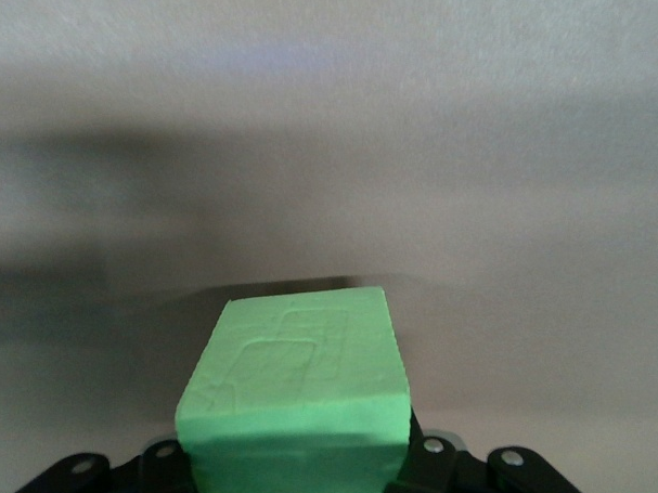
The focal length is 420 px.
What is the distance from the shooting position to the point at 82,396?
0.20 metres

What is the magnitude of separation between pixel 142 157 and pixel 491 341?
6.58 inches

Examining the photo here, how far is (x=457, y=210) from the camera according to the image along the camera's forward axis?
0.551ft

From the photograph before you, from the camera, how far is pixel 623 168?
160 mm

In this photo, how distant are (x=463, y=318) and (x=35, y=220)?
0.18m

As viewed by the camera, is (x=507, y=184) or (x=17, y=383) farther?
(x=17, y=383)

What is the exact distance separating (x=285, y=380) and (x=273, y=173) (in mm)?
83

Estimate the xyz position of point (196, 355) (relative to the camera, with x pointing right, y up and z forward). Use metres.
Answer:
(-0.060, -0.050, 0.191)

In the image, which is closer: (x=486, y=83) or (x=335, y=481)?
(x=335, y=481)

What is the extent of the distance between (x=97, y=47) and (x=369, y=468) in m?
0.16

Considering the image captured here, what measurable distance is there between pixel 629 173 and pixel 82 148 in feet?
0.69

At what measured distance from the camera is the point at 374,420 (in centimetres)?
10.3

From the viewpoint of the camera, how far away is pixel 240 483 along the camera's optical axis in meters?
0.11

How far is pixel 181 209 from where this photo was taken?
168 mm

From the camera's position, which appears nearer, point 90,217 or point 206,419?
point 206,419

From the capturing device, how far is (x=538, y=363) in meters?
0.19

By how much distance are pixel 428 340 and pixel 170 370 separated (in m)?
0.12

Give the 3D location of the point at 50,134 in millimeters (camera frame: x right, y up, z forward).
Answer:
(-105, 42, 159)

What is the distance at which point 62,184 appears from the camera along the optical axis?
0.17m

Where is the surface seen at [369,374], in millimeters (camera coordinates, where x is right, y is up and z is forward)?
(11, -34, 110)

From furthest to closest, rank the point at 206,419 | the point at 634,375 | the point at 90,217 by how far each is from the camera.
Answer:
1. the point at 634,375
2. the point at 90,217
3. the point at 206,419

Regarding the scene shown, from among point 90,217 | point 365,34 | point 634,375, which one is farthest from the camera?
point 634,375

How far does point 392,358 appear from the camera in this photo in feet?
0.38
